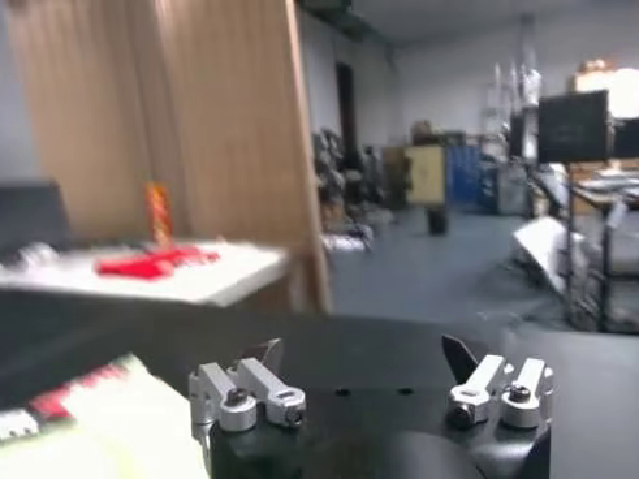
- Camera distance of the surface at (457, 82)? No need to be exact.
- 7.4 meters.
- Estimate the camera's range to the surface at (141, 113). No need to be exact.
- 2.0 meters.
- how far apart the surface at (151, 221) and the surface at (18, 341)
No need to be exact.
- 1.4 meters.
- In this picture, how far from the camera is the surface at (418, 64)? No need to be exact.
- 7.5 meters.
- the depth at the surface at (18, 341)? No need to be exact.
- 0.7 meters.
